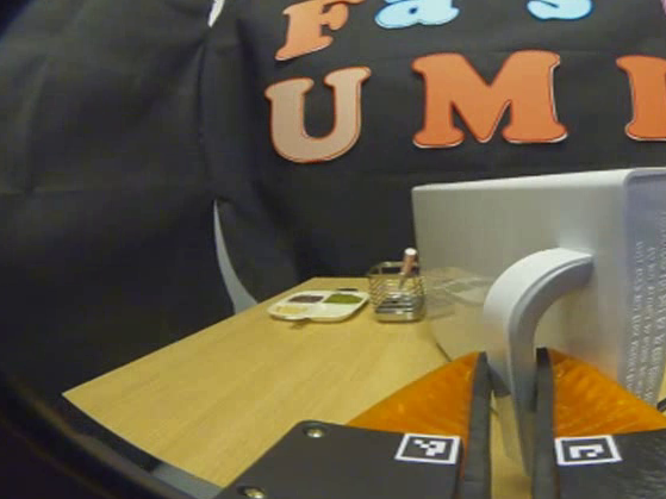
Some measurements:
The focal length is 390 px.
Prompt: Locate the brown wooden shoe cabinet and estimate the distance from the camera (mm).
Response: I can't spot any brown wooden shoe cabinet.

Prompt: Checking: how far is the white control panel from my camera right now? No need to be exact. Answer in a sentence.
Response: I can't find the white control panel in this picture.

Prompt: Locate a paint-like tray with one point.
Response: (318, 305)

